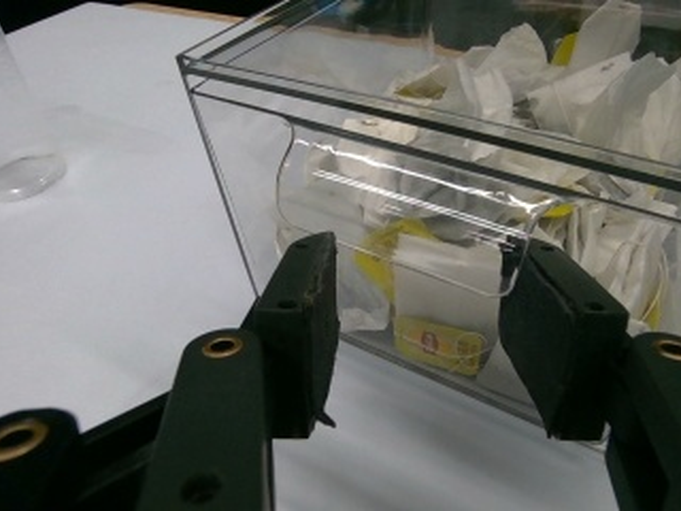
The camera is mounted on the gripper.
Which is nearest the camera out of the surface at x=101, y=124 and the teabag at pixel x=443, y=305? teabag at pixel x=443, y=305
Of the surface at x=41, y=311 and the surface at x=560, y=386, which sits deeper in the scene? surface at x=41, y=311
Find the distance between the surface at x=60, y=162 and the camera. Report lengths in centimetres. 30.1
